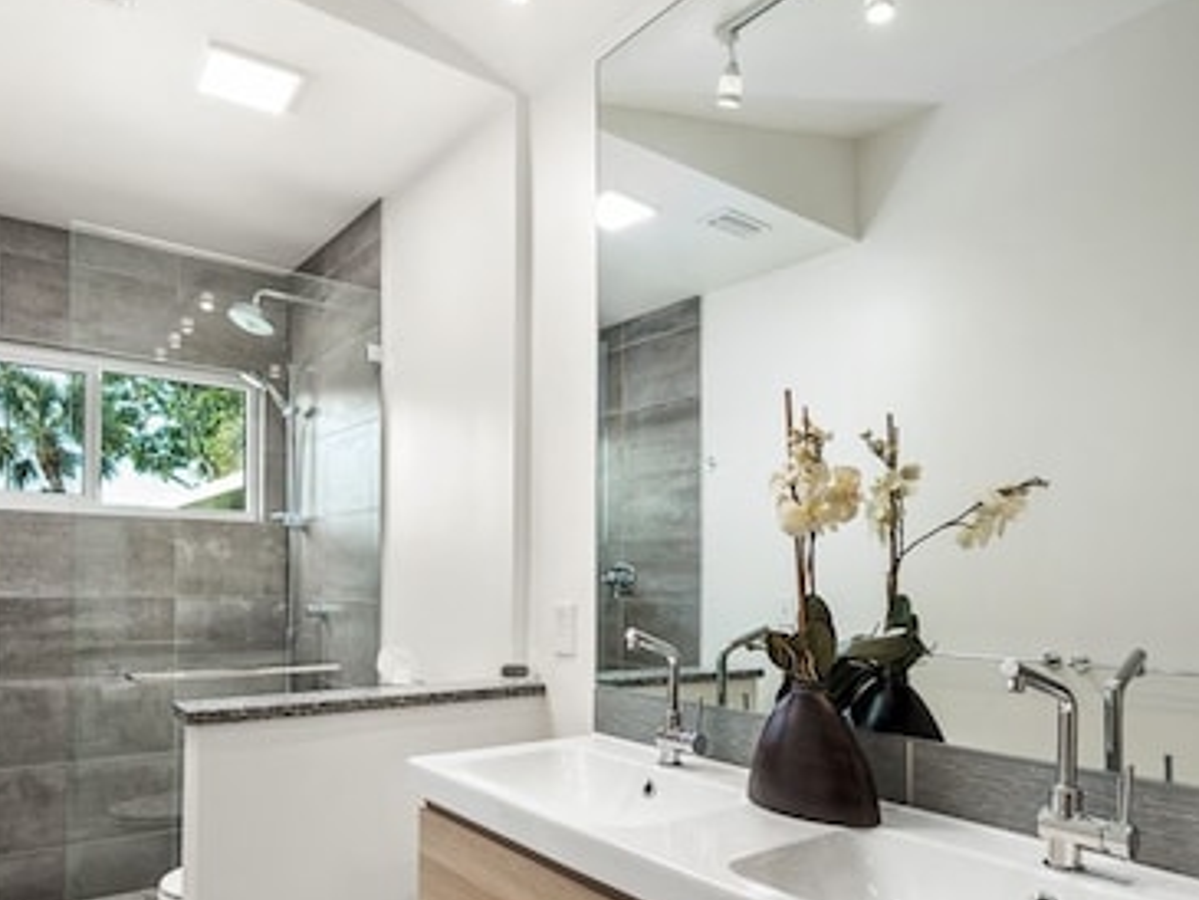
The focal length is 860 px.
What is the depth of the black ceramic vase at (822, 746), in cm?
136.6
